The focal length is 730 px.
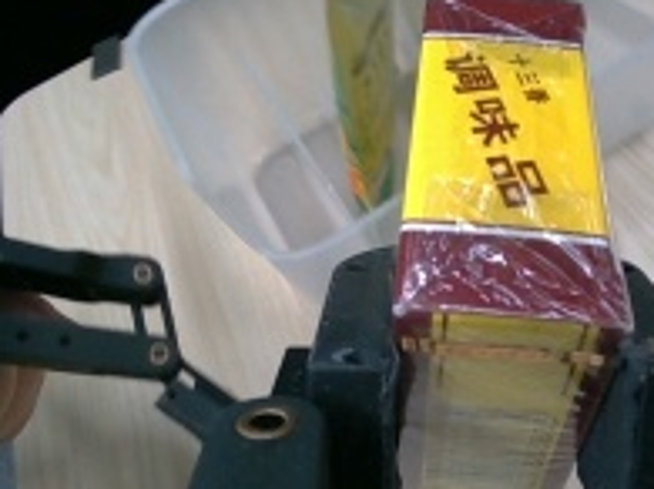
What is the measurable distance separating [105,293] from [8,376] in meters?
0.04

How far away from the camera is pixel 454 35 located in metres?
0.11

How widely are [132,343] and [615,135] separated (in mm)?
205

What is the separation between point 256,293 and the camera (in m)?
0.33

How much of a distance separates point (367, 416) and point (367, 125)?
0.631 ft

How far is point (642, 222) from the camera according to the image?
27.4cm

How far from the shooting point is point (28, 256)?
19.9cm

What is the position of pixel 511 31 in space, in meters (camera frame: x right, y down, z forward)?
(0.028, -0.033, 0.110)

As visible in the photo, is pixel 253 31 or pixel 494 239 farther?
pixel 253 31

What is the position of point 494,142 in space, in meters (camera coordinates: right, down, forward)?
(0.021, -0.013, 0.090)

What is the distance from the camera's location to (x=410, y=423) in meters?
0.09

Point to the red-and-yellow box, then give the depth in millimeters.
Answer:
(504, 232), 80 millimeters

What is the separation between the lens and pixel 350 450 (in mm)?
76

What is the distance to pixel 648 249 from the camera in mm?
265

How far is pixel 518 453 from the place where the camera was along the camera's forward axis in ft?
0.29

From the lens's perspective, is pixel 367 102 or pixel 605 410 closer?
pixel 605 410

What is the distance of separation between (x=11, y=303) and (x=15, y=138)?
33.5 centimetres

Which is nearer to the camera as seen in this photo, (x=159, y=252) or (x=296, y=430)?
(x=296, y=430)
